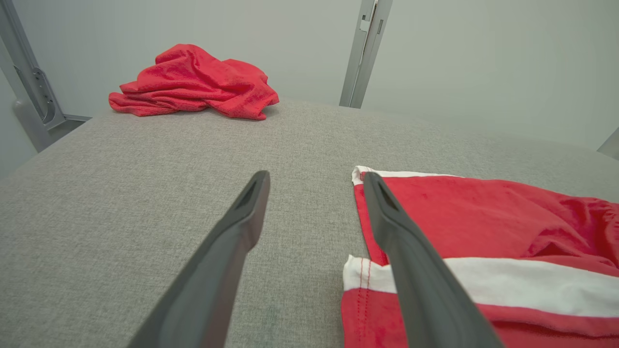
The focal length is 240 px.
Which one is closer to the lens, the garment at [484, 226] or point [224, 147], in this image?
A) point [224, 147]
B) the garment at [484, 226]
B
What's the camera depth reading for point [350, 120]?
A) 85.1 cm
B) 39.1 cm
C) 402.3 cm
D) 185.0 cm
B
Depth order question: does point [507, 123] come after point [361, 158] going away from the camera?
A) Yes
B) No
A
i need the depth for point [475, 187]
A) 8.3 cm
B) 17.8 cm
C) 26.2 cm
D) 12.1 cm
C
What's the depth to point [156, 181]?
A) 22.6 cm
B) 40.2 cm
A
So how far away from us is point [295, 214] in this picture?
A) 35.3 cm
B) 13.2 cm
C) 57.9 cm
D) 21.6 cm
D
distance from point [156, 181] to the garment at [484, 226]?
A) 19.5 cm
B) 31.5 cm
B
